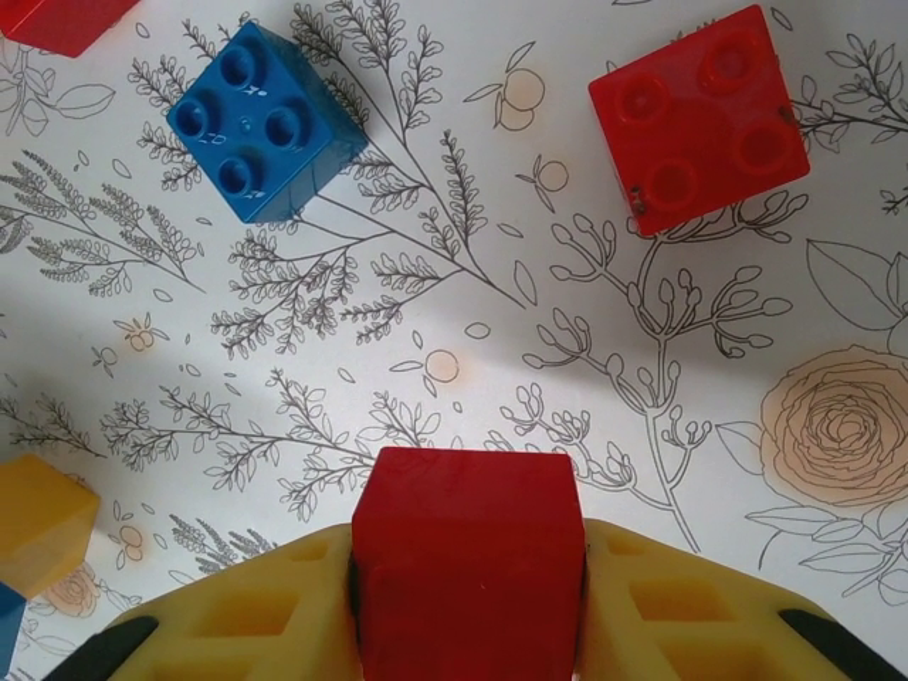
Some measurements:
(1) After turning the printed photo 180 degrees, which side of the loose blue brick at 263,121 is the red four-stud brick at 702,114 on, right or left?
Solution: left
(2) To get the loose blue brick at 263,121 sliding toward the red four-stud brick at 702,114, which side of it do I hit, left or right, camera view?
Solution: left
